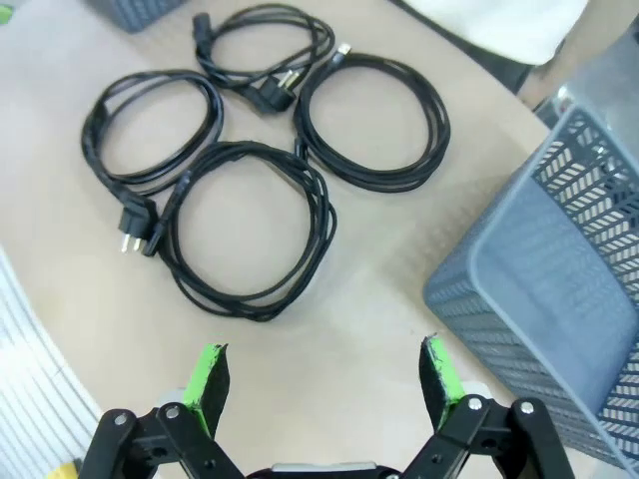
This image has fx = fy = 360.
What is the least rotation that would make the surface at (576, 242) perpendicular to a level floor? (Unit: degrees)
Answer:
Around 90°
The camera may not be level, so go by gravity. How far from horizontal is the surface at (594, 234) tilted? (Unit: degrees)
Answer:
Around 86°
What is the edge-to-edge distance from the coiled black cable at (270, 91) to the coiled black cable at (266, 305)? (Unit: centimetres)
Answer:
Around 3.7 cm
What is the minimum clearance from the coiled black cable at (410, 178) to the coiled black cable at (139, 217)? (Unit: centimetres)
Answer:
Around 7.5 cm
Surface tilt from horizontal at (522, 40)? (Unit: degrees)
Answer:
Around 68°
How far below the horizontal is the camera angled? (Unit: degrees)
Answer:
Around 76°
